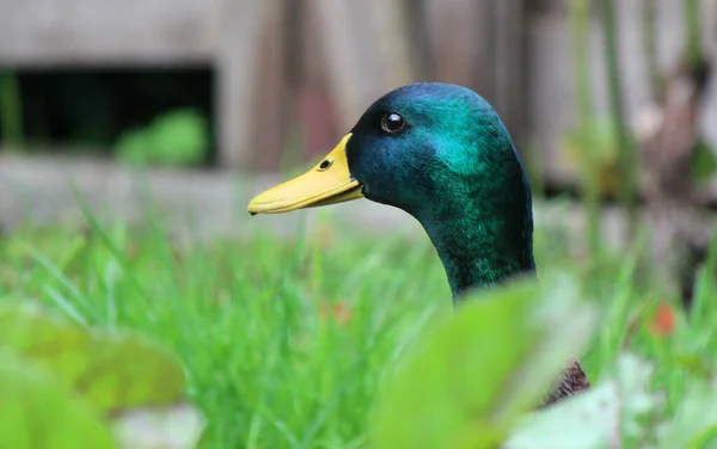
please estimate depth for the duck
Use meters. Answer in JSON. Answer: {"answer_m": 0.81}
